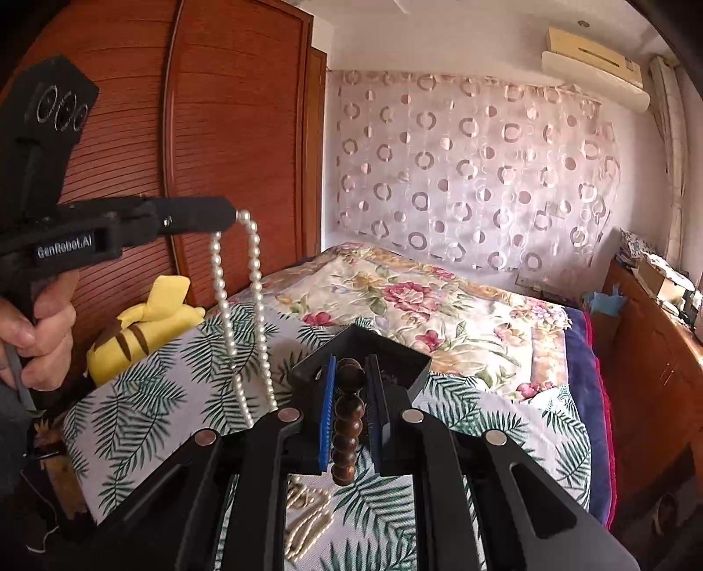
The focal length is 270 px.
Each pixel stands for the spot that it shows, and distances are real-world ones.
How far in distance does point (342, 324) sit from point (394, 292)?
0.346m

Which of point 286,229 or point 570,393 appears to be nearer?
point 570,393

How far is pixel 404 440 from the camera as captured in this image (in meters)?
0.072

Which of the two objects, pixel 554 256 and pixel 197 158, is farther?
pixel 554 256

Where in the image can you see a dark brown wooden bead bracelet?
[347,417]

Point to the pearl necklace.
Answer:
[255, 286]

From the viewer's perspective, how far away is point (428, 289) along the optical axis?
1.238 metres

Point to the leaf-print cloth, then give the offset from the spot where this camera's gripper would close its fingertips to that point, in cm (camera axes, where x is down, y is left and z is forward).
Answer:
(168, 377), offset (9.0, 28.5, 20.8)

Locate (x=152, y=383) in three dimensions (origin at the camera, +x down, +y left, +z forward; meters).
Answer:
(0.136, 0.308, 0.323)

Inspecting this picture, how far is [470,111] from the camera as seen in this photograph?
4.720ft

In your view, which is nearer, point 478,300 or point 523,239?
point 478,300

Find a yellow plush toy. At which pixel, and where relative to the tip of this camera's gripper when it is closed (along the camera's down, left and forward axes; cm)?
[145,324], offset (4.0, 55.1, 44.0)

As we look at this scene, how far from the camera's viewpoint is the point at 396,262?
144.1 cm

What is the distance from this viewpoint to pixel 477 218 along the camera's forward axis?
177.2 centimetres

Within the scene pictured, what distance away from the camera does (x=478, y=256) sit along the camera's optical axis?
188.5 cm

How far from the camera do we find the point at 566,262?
1.493m

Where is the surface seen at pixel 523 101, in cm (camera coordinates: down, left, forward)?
(-134.0, -119.2, 120.3)

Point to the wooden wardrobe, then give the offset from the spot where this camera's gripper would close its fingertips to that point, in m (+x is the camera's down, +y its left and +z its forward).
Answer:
[197,131], offset (-0.622, 0.544, 0.589)

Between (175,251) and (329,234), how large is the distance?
1757 mm

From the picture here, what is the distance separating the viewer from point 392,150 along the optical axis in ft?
6.116

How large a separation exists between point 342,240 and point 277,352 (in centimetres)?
210.5

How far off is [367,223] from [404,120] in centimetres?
93.4

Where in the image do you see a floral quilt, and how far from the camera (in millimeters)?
[418, 298], 1150 millimeters
